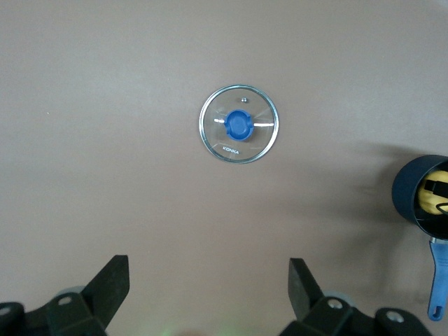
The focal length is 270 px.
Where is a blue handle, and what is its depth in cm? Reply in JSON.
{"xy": [436, 300], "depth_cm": 55.9}
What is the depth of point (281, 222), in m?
0.632
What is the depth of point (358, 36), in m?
0.560
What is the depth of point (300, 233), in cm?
63.5
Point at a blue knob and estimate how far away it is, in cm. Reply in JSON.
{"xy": [239, 124], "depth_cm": 54.5}
